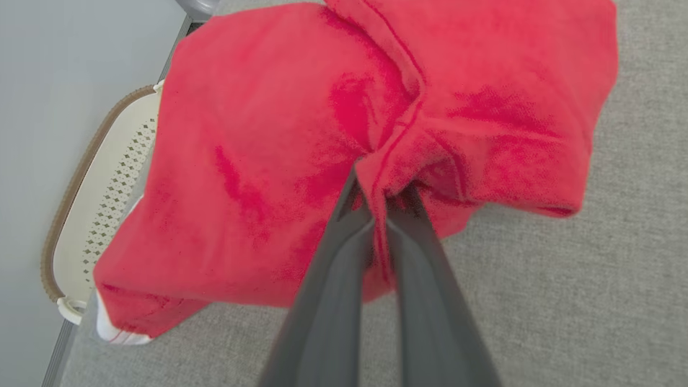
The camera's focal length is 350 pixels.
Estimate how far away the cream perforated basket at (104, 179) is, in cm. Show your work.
Physical size ≈ 29.9 cm
Endpoints: (54, 301), (141, 89)
Size in the image = sqrt((141 - 54)^2 + (301 - 89)^2) = 229 px
Distance from the camera = focal length * physical size / size in the image = 350 * 29.9 / 229 = 45.7 cm
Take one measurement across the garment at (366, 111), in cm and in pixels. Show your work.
Physical size ≈ 20.5 cm
Endpoints: (148, 181), (615, 32)
Size in the image = sqrt((615 - 148)^2 + (181 - 32)^2) = 490 px
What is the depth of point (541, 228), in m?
0.144
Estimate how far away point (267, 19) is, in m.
0.181
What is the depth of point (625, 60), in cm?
16.6
